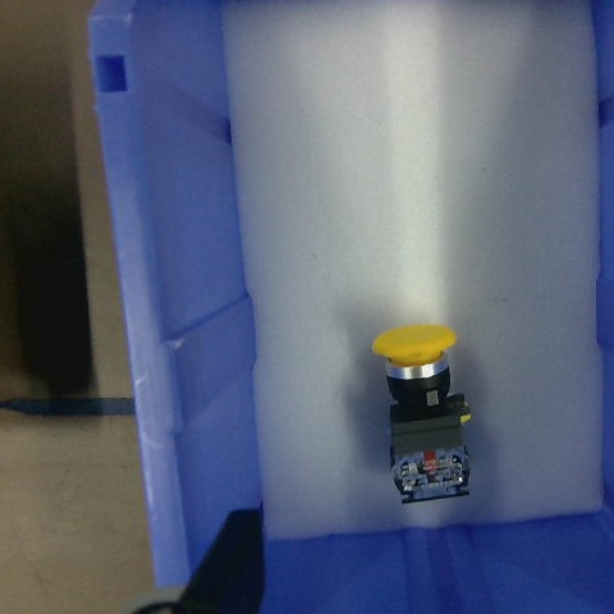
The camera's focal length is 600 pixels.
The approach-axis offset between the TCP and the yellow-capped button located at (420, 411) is 10.8 cm.
